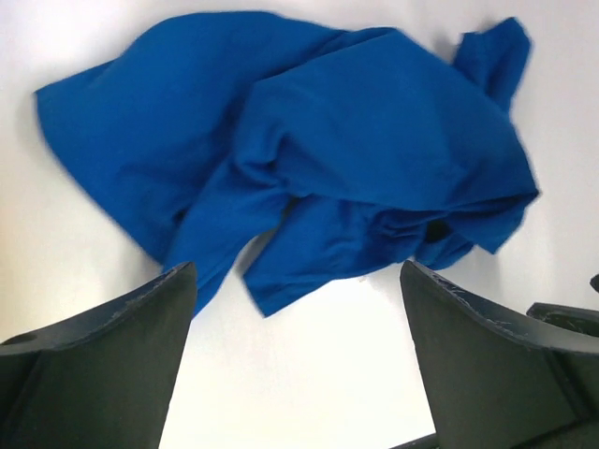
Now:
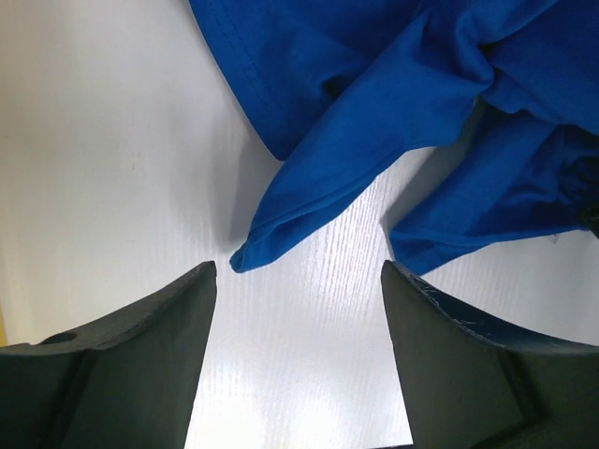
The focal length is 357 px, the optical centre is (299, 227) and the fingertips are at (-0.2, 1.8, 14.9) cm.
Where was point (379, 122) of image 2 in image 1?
[215, 229]
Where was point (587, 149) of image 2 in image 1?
[381, 206]
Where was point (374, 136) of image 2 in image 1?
[216, 237]
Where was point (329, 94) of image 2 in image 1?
[177, 221]
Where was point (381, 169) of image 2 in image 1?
[234, 254]
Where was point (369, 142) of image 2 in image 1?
[213, 242]
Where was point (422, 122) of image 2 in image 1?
[246, 220]
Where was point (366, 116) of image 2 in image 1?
[203, 229]
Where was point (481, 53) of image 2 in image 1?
[265, 171]
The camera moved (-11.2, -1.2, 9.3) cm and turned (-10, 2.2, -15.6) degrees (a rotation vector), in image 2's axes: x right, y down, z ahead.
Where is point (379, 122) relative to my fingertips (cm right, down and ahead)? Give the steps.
Match in image 1: (215, 229)
Lens distortion: small
Corrected for the turn = (215, 229) rotated by (10, -2.2, 15.6) degrees = (210, 141)
Disparity in x = 210 − 379 = -169 px
Pixels from centre = 210 − 299 = -89 px
Depth = (focal length × move right − pixels from centre × move ahead) ÷ disparity = (357 × (-11.2) − (-89) × 9.3) ÷ (-169) = (-3998.4 − (-827.7)) ÷ (-169) = -3170.7 ÷ (-169) = 18.8 cm
Right of the camera = (x − centre x) × depth ÷ focal length = (379 − 299) × 18.8 ÷ 357 = 4.2 cm
Down from the camera = (y − centre y) × depth ÷ focal length = (122 − 227) × 18.8 ÷ 357 = -5.5 cm
From the fingertips = (right, down, depth) − fingertips = (4.2, -5.5, 18.8) − (-0.2, 1.8, 14.9) = (4.4, -7.3, 3.9) cm
Would the fingertips close on that exact spot? no
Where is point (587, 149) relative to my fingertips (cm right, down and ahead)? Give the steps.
Match in image 1: (381, 206)
Lens distortion: small
Corrected for the turn = (381, 206) rotated by (10, -2.2, 15.6) degrees = (379, 165)
Disparity in x = 379 − 587 = -208 px
Pixels from centre = 379 − 299 = 80 px
Depth = (focal length × move right − pixels from centre × move ahead) ÷ disparity = (357 × (-11.2) − 80 × 9.3) ÷ (-208) = (-3998.4 − 744) ÷ (-208) = -4742.4 ÷ (-208) = 22.8 cm
Right of the camera ≈ 18.9 cm
Down from the camera ≈ -5.1 cm
From the fingertips = (right, down, depth) − fingertips = (18.9, -5.1, 22.8) − (-0.2, 1.8, 14.9) = (19.1, -6.9, 7.9) cm
Would the fingertips close on that exact spot? no
